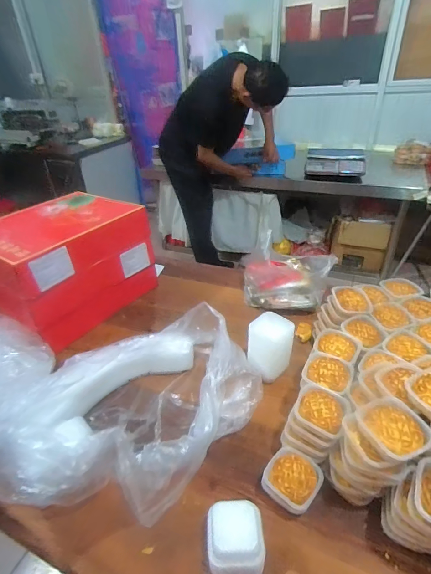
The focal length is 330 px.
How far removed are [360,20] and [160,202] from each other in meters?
1.697

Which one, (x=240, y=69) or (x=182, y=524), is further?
(x=240, y=69)

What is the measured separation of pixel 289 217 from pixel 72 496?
85.94 inches

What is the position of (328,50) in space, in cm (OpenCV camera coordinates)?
(74.4, -156.1, 222.8)

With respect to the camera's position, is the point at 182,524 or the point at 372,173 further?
the point at 372,173

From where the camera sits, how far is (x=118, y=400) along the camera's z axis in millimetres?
740

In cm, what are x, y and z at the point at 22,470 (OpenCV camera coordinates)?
(-30.5, 29.0, 50.9)

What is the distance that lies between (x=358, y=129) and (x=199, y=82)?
4.240ft

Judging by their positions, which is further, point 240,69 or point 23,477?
point 240,69

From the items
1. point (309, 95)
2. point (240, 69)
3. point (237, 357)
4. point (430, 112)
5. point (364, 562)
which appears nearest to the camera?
point (364, 562)

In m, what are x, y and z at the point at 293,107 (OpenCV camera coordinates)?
(0.550, -1.261, 2.364)

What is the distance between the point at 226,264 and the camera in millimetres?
2413

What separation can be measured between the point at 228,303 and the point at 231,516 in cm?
66.6

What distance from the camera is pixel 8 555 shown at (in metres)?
1.075

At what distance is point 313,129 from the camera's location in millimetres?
2441

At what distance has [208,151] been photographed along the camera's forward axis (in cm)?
182.7

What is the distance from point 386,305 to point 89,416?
69.6 centimetres

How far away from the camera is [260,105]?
166.9cm

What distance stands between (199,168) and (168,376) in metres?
1.581

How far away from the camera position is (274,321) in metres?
0.724

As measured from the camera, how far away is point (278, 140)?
2518 mm

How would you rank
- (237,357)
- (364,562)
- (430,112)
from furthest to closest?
1. (430,112)
2. (237,357)
3. (364,562)

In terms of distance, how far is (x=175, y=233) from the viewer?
265.8cm
